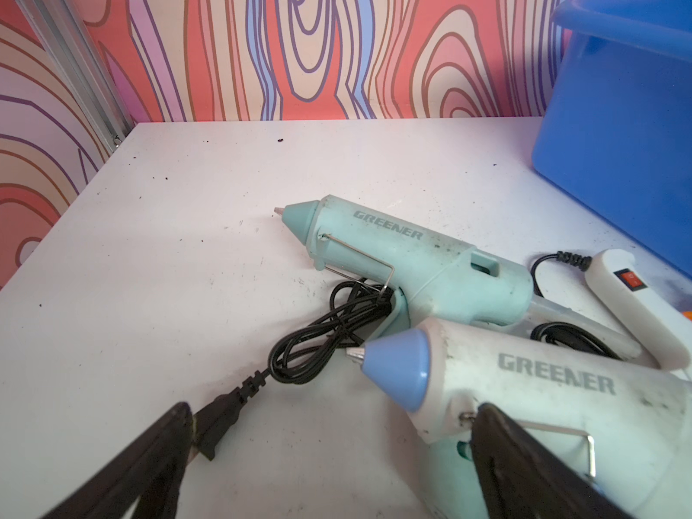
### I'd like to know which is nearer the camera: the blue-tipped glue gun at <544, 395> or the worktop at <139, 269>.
The blue-tipped glue gun.

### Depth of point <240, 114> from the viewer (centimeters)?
Approximately 39.9 cm.

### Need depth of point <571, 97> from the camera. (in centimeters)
Approximately 24.6 cm.

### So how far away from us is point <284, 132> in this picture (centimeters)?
Approximately 35.9 cm.

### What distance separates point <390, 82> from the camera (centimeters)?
Approximately 38.6 cm.

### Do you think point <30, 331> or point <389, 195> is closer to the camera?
Point <30, 331>.

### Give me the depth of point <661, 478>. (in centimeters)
Approximately 10.3 cm.

